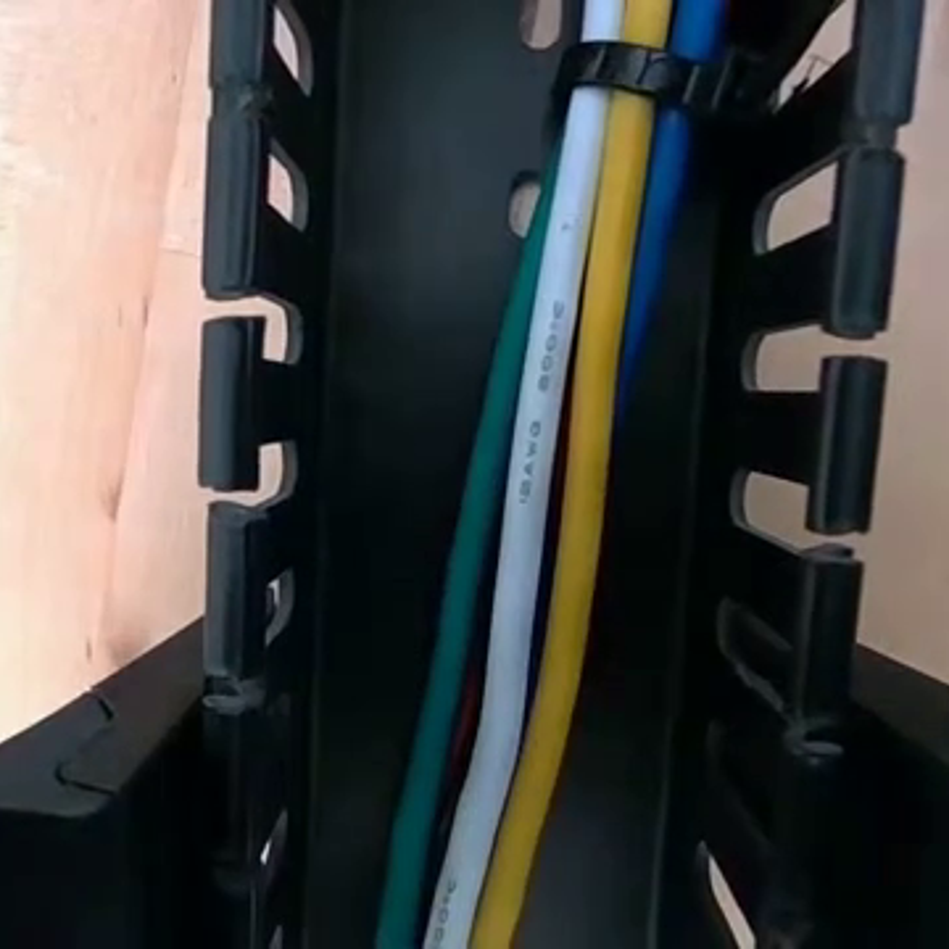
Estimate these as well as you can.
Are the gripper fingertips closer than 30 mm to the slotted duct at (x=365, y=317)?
No.
